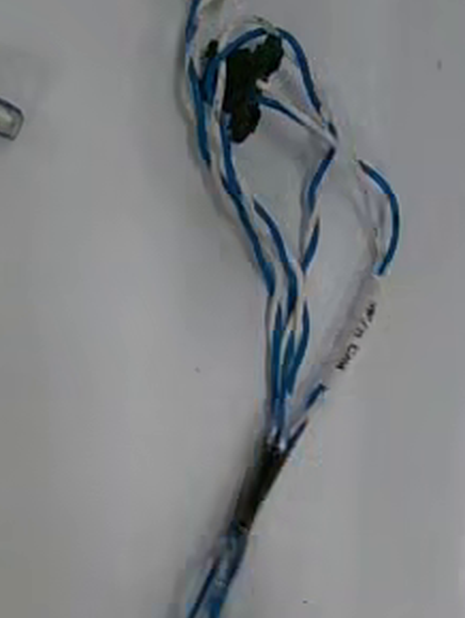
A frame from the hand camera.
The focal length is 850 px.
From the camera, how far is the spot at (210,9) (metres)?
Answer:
Approximately 0.120 metres.
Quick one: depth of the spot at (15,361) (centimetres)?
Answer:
Approximately 13.7 centimetres.
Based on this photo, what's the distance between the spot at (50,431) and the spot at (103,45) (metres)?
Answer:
Approximately 0.065 metres.
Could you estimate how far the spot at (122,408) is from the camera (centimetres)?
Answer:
Approximately 14.3 centimetres.
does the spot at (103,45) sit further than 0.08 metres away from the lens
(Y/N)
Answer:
Y.
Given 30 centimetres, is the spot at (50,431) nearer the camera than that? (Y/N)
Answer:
Y.
